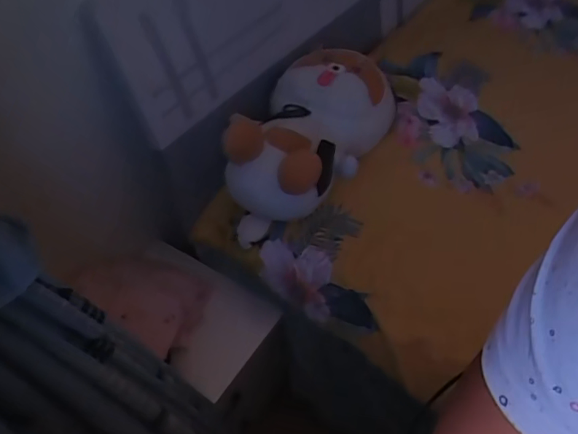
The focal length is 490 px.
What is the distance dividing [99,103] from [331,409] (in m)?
0.80

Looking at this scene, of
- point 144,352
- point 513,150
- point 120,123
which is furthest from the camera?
point 513,150

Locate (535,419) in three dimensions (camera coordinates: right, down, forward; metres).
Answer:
(0.113, 0.092, 0.222)

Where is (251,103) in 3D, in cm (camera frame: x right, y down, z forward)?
(-7.0, -21.3, 91.4)

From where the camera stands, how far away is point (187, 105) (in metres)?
0.91

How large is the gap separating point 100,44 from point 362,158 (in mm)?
484

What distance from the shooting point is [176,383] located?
30.15 inches

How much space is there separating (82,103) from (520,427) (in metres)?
0.84

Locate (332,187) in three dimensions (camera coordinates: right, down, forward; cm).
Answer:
(8.0, -5.5, 89.2)

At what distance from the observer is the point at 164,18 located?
81.5 cm

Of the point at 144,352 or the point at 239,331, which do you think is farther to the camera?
the point at 239,331

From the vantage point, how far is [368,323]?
2.942ft

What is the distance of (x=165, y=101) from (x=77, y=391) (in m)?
0.54

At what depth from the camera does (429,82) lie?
3.445ft

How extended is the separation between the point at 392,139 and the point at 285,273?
1.098 ft

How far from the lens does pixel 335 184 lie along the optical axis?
894 millimetres

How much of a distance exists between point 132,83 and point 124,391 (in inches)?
21.56

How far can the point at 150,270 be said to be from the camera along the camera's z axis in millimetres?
999

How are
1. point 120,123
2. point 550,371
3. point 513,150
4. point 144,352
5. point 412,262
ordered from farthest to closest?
point 513,150 > point 412,262 > point 120,123 > point 144,352 > point 550,371

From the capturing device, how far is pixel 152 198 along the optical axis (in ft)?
3.08

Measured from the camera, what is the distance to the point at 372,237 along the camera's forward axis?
942 mm

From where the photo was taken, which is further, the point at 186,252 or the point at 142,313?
the point at 186,252

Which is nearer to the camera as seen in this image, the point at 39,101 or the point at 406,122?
the point at 39,101
